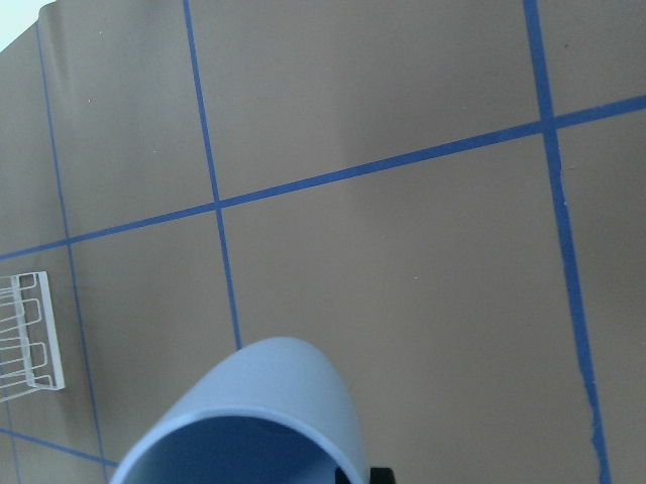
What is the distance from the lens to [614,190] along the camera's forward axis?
0.350 metres

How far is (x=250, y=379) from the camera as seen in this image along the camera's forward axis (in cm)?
14.6

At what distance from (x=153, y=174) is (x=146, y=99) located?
0.354ft

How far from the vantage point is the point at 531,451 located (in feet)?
1.314

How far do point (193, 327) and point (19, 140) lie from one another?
57.9 cm

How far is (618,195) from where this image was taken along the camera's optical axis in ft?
1.144

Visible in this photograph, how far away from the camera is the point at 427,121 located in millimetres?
429

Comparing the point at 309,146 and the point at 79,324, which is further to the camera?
the point at 79,324

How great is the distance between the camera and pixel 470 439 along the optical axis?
431 mm

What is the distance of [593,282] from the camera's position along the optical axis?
14.31 inches

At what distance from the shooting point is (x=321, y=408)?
0.472 feet

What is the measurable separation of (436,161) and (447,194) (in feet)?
0.104

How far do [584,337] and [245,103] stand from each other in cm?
42.9

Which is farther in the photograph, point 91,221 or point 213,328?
point 91,221

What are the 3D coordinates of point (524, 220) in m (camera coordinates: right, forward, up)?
(0.168, 0.389, 0.017)

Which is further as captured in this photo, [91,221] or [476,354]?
[91,221]

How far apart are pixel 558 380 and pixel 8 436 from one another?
1199mm

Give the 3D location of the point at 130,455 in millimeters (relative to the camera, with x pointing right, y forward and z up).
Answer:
(-55, 132, -61)

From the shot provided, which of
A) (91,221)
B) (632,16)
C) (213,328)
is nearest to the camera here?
(632,16)

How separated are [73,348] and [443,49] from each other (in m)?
0.806

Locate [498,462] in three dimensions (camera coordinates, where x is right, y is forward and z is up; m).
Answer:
(0.157, 0.418, -0.200)

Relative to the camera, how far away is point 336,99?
48.3 cm

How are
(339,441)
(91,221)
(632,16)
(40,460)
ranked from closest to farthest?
(339,441) < (632,16) < (91,221) < (40,460)
